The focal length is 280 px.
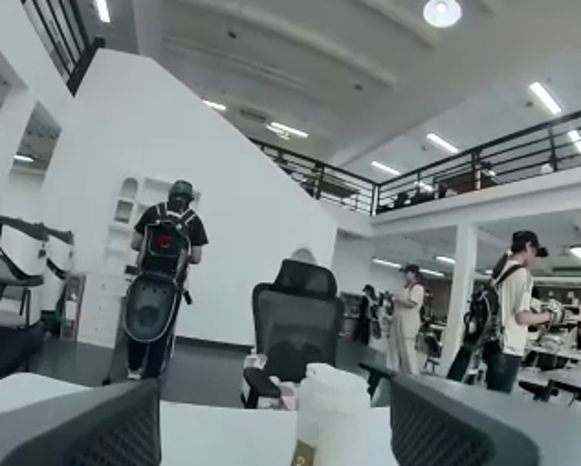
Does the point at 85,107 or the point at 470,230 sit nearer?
the point at 85,107

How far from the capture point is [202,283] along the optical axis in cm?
320.4

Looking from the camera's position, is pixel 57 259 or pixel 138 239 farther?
pixel 57 259

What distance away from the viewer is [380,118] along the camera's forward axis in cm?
671.3

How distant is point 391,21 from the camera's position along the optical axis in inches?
186.33

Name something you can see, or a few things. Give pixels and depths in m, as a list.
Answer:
- container [323, 441]: 0.264 m

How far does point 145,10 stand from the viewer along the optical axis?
4.141 meters

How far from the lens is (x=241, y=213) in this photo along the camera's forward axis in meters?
3.470

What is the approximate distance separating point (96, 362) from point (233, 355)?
5.706 feet

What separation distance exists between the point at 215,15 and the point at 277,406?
6.878 m

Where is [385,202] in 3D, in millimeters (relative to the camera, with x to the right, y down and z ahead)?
(2364, -766, 6691)

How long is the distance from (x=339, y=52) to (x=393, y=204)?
11.893 feet

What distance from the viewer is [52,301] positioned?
214.6 centimetres

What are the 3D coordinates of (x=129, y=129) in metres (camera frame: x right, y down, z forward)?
(-1.985, -1.314, 3.046)

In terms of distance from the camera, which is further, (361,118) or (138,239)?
(361,118)

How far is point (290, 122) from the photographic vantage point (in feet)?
26.704

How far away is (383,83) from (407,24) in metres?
1.633

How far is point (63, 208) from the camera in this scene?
8.715 feet
